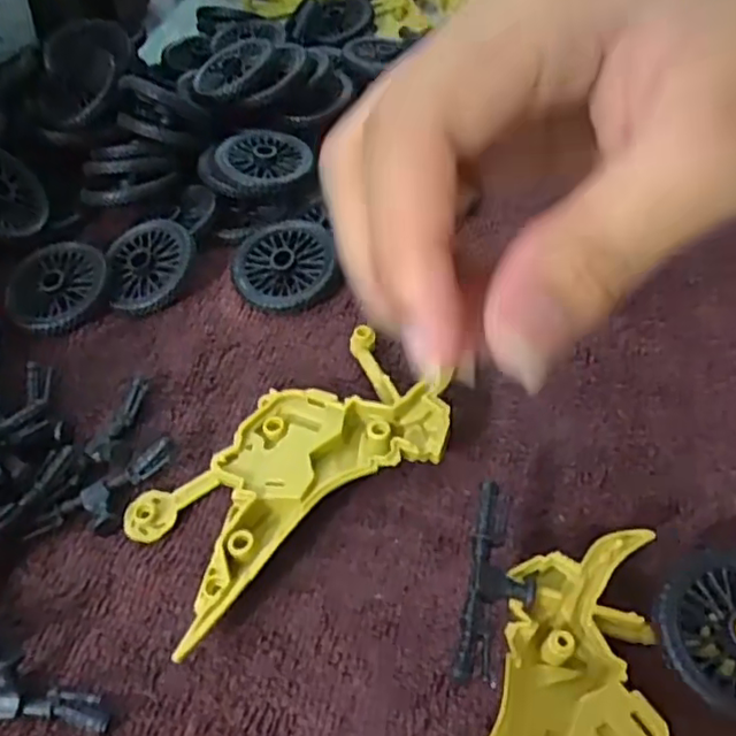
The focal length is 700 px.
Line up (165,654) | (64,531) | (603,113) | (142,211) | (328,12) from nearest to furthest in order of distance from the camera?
(603,113) < (165,654) < (64,531) < (142,211) < (328,12)

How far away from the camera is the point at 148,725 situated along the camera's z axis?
0.523ft

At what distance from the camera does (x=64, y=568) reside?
0.607ft

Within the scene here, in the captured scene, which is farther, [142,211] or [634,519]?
[142,211]

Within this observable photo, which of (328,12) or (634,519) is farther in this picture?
(328,12)

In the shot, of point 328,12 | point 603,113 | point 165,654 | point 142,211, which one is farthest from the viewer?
point 328,12

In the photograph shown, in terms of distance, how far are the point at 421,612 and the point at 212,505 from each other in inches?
2.53

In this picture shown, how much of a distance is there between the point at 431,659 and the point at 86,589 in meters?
0.090

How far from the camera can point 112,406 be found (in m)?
0.220

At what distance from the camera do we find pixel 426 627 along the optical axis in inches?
6.74

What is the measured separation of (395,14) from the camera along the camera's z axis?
36.9 centimetres

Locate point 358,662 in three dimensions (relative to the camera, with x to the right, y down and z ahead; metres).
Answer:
(-0.002, 0.070, 0.166)

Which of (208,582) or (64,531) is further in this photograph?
(64,531)

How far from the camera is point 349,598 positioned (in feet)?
0.581

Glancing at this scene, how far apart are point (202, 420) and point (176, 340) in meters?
0.036

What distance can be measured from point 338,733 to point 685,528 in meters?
0.102

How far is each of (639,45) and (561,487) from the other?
0.114m

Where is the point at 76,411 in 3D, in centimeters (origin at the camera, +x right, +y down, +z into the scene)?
(-9.1, 1.4, 21.9)

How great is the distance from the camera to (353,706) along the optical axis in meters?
0.160

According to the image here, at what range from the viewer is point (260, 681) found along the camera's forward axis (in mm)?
165

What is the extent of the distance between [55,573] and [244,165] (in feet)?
0.529

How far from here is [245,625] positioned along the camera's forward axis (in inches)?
6.82

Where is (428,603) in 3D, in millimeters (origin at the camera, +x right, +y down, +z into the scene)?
(15, 59, 175)
